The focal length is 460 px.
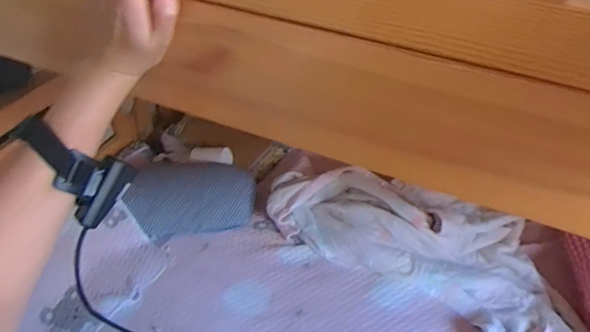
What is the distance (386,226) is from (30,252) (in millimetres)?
1113

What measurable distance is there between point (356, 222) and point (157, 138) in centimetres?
80.0

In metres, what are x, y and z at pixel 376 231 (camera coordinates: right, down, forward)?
(0.243, 0.197, 1.390)

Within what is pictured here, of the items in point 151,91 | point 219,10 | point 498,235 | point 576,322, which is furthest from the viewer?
point 498,235

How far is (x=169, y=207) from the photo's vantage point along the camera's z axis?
1.47m

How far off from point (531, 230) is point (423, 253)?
0.37m

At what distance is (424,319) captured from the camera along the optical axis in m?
1.24

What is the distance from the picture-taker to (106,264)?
133.8 cm

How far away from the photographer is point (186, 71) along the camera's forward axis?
438mm

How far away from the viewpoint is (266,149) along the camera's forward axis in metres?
1.66

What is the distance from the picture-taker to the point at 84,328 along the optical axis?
1221 millimetres

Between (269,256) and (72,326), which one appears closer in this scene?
(72,326)

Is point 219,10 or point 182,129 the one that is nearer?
point 219,10

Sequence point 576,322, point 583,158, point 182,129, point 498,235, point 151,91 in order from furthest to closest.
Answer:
point 182,129
point 498,235
point 576,322
point 151,91
point 583,158

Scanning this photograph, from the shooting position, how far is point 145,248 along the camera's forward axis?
4.562 ft

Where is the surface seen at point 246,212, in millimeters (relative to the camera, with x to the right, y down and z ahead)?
(-155, 151, 1493)

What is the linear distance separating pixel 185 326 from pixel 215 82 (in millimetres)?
975

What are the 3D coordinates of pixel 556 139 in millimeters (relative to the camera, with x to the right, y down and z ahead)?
(196, -20, 347)

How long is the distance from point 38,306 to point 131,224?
0.32 m

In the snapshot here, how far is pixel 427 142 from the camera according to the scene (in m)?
0.40

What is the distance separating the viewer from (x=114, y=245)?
1.37 meters

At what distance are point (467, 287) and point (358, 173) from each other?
0.48m

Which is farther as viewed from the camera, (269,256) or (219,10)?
(269,256)
